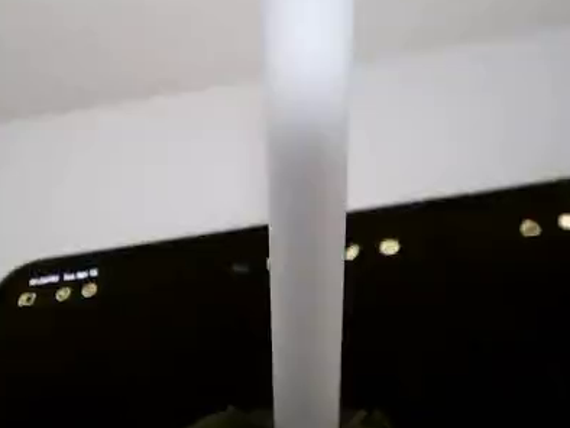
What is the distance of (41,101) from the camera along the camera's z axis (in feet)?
0.861

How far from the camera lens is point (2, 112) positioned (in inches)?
10.44

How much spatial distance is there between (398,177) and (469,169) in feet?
0.078

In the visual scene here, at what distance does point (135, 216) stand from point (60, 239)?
3.3 centimetres

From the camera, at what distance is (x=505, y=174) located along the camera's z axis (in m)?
0.183

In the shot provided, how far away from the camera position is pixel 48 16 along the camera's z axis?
0.235 metres

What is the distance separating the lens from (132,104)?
261 millimetres

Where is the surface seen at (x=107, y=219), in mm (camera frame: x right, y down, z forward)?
(-73, 2, 201)

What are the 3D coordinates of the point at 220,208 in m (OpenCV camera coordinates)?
(-0.025, -0.002, 0.192)

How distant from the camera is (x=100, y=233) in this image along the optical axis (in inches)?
7.69

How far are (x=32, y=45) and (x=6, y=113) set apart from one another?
4.6 cm

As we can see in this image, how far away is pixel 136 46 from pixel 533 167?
182mm

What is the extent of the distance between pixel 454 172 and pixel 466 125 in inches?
1.23

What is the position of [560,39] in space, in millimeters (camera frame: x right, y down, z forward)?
(121, -78, 243)

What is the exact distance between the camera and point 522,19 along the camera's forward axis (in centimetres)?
24.8

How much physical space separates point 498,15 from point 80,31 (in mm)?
198

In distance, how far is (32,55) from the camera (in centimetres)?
24.6

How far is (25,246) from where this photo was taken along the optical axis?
19.8 centimetres
